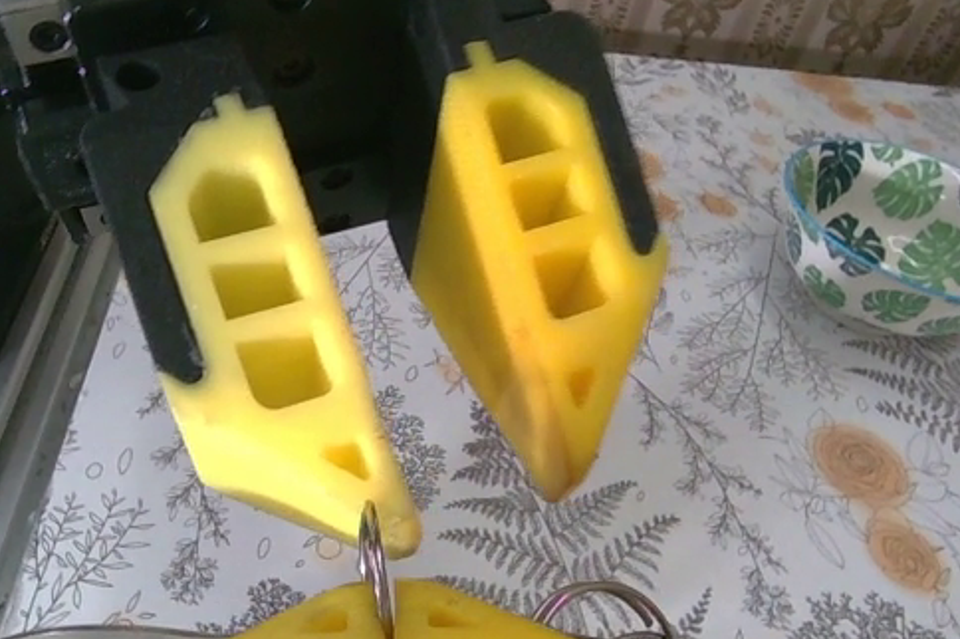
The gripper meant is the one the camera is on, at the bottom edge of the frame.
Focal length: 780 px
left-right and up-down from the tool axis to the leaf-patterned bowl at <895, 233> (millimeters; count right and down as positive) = 274, 55
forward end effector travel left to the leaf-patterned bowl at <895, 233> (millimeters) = 316
